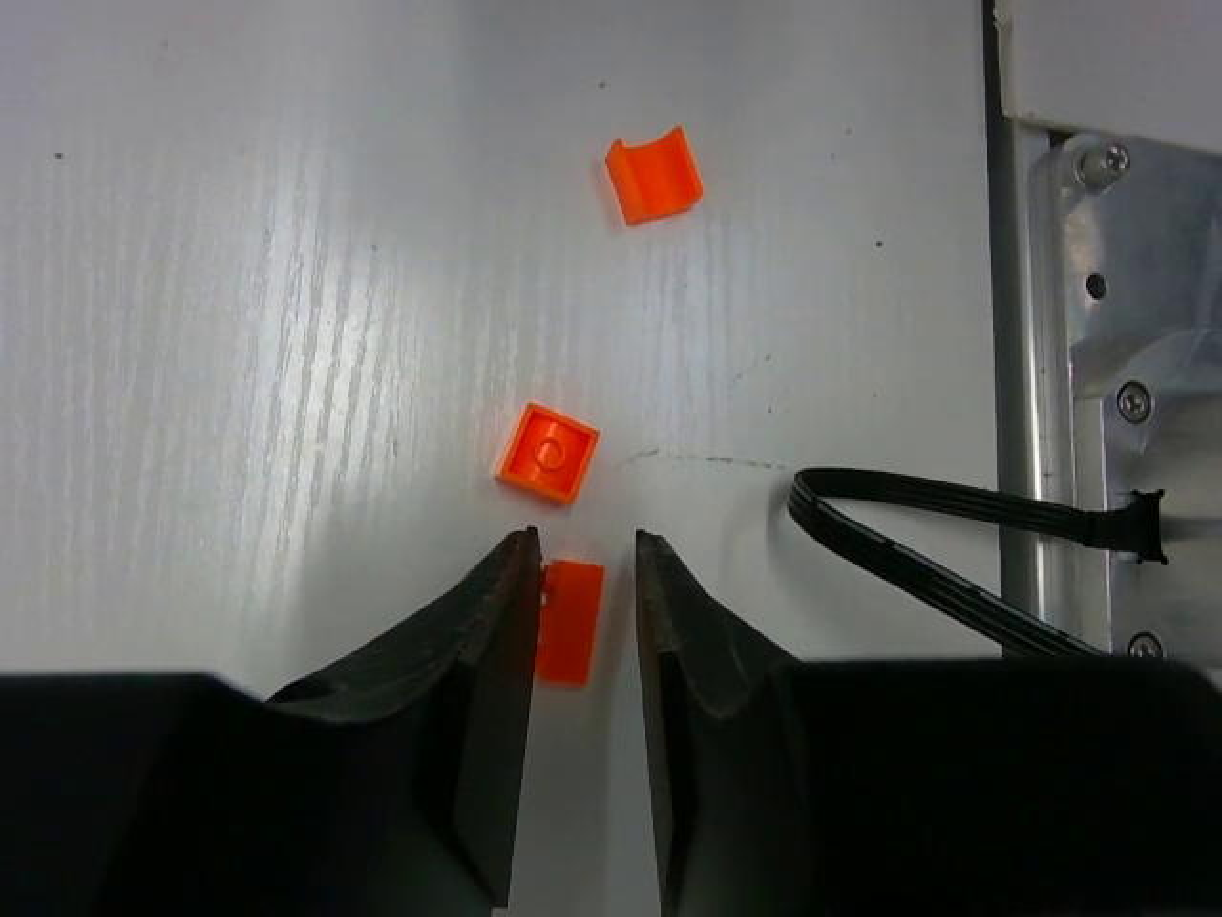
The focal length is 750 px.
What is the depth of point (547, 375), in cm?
15.7
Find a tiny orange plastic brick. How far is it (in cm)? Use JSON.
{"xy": [569, 583], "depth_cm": 15.1}
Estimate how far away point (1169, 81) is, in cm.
20.2
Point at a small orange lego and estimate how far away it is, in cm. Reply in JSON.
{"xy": [548, 453], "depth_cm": 15.0}
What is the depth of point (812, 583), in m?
0.17
